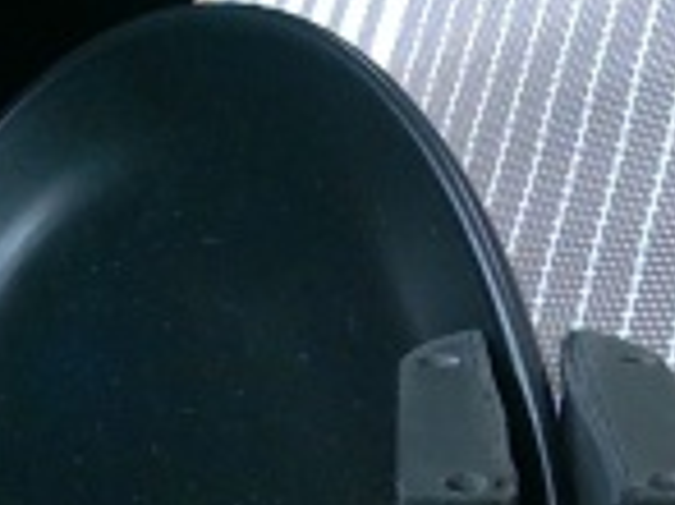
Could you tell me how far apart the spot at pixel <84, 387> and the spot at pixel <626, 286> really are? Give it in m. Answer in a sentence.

The distance of the spot at pixel <84, 387> from the spot at pixel <626, 286> is about 0.112 m.

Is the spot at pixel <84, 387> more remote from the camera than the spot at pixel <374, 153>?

Yes

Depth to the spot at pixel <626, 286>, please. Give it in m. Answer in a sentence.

Looking through the camera, the spot at pixel <626, 286> is about 0.200 m away.

